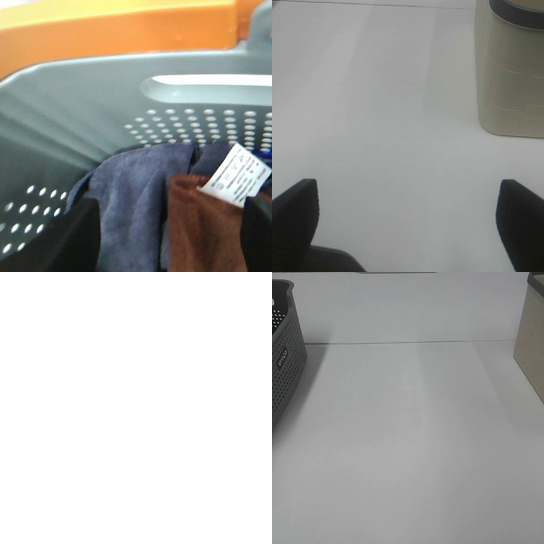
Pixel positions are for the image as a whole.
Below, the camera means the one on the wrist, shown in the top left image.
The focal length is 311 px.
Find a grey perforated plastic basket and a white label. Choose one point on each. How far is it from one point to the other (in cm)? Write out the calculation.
Grey perforated plastic basket: at (64, 121), depth ≈ 16.4 cm
White label: at (234, 175), depth ≈ 17.0 cm
Offset across the image ≈ 9.5 cm
Depth offset = 17.0 − 16.4 = 0.6 cm
Straight-line distance = √(offset across the image² + depth offset²) = √(9.5² + 0.6²) = 9.5 cm
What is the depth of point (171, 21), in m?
0.10
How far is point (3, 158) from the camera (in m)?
0.15
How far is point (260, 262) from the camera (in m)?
0.10
